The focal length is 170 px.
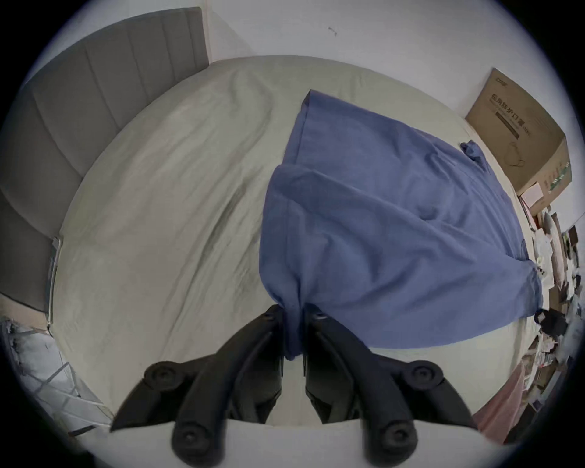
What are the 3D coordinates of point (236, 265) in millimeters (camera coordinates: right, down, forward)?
(-46, 25, 136)

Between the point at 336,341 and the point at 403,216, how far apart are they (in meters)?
0.14

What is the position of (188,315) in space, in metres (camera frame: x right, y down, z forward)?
(-0.086, 0.066, 0.116)

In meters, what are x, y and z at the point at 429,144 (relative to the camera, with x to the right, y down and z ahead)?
(0.226, -0.149, 0.201)

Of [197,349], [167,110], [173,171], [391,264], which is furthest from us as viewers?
[167,110]

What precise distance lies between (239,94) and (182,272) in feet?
1.13

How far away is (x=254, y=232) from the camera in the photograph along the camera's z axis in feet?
0.49

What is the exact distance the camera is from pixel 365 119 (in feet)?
0.71

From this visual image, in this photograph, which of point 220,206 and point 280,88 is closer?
point 220,206

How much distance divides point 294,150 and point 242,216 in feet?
0.35

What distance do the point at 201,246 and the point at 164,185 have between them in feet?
0.35

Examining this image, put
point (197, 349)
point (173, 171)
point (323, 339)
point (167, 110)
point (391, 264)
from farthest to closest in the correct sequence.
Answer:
point (167, 110), point (173, 171), point (391, 264), point (197, 349), point (323, 339)

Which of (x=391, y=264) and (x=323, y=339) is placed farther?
(x=391, y=264)

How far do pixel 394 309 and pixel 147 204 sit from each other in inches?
11.21

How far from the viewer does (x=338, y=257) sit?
0.14 m

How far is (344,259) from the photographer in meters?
0.14

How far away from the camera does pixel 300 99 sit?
10.14 inches

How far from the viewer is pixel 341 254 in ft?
0.47

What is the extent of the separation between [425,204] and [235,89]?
1.387 feet

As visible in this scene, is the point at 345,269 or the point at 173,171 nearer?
the point at 345,269

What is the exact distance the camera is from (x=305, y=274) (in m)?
0.14

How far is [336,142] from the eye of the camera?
198 millimetres

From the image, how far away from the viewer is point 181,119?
231mm
